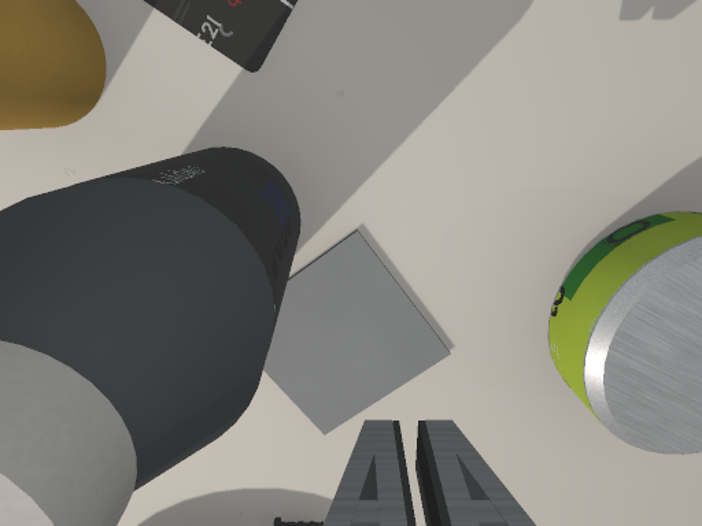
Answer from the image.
the can near (636, 332) camera distance = 14 centimeters
the bottle near (133, 326) camera range = 6 centimeters
the bolt near (296, 523)-the tile near (347, 336) closer to camera = the tile
point (413, 69) z-depth = 15 centimeters
